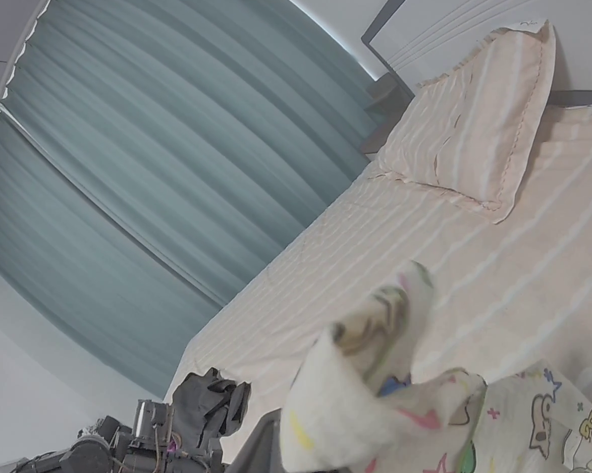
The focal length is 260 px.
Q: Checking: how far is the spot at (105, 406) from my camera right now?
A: Somewhere near 1.79 m.
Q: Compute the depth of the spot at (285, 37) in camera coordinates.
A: Roughly 1.33 m from the viewpoint.
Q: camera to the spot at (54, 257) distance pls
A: Roughly 1.68 m from the viewpoint.
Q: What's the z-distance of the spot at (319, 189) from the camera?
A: 1.62 m.
